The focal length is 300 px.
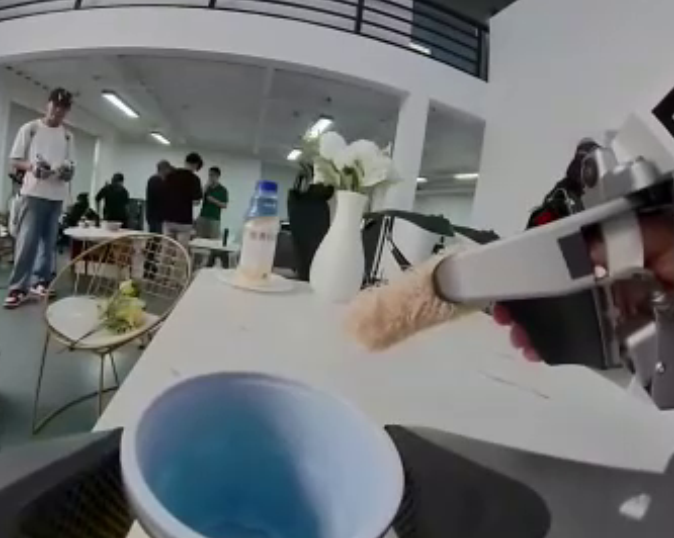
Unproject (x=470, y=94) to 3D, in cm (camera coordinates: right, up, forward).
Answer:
(154.1, 190.2, 315.9)

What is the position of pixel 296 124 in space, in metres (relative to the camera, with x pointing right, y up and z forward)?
(-0.607, 2.484, 4.957)

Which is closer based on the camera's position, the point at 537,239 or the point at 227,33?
the point at 537,239

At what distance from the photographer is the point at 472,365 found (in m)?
0.407

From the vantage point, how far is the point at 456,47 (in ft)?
10.746

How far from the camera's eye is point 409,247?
2303 millimetres

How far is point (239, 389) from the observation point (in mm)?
71

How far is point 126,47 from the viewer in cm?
211.2

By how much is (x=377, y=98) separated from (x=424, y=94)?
870 mm

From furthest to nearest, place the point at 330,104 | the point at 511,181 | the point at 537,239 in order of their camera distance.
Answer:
the point at 330,104, the point at 511,181, the point at 537,239

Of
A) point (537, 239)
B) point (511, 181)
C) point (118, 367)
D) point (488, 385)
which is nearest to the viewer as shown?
point (537, 239)

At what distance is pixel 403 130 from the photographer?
3.070 meters

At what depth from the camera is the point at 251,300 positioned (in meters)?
0.461

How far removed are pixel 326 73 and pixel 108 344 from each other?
3.093 m

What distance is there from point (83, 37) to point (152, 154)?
3185 mm

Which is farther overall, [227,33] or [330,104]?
[330,104]

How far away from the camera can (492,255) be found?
0.483ft

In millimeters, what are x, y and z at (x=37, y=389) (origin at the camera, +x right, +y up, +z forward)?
(-1009, -425, 681)

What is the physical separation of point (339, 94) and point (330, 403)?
4341 mm

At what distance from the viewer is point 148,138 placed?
4.800 meters

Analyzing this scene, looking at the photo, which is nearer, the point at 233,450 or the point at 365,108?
the point at 233,450

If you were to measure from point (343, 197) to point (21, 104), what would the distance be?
5.603 meters

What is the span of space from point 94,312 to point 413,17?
4.220 meters
